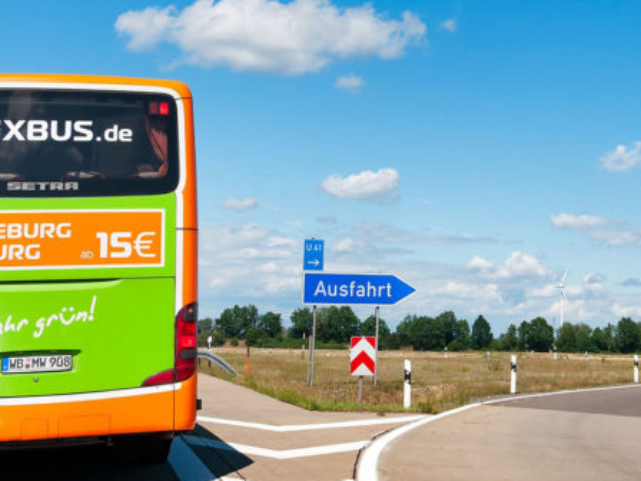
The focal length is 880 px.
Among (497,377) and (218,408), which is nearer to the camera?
(218,408)

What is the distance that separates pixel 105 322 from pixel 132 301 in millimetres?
298

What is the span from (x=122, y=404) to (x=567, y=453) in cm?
593

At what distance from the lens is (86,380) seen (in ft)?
25.3

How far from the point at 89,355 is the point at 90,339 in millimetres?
137

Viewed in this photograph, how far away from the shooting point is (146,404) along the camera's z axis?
25.7 feet

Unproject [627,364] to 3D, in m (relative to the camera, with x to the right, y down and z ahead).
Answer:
(18.17, 7.33, 51.81)

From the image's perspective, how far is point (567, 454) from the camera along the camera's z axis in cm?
1085

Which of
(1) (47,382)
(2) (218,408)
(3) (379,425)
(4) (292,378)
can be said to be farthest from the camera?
(4) (292,378)

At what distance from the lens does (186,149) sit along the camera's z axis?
325 inches

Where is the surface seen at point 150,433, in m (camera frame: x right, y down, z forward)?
(-1.50, 1.70, 7.88)

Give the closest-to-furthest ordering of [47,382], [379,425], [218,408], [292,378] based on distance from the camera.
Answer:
[47,382] → [379,425] → [218,408] → [292,378]

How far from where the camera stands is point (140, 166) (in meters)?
8.14

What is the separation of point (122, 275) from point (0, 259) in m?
1.02

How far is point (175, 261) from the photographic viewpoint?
26.2 ft

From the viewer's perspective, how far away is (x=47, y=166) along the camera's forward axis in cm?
792

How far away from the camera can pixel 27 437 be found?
295 inches

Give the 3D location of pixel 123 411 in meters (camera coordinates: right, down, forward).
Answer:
(-1.71, 1.49, 7.75)

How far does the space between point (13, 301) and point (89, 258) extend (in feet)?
2.36

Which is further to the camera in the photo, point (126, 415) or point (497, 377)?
point (497, 377)

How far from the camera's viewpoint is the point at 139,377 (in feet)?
25.7

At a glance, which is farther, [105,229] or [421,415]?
[421,415]

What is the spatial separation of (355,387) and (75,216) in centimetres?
1425
